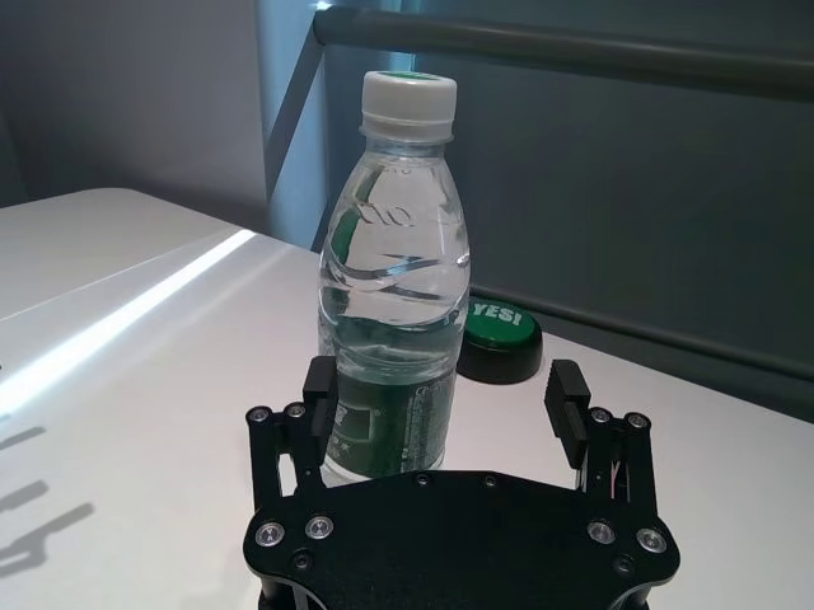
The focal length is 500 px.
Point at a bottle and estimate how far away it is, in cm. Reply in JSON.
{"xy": [394, 270], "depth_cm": 17.3}
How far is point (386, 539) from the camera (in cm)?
10.3
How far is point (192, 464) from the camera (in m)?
0.303
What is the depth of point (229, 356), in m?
0.398
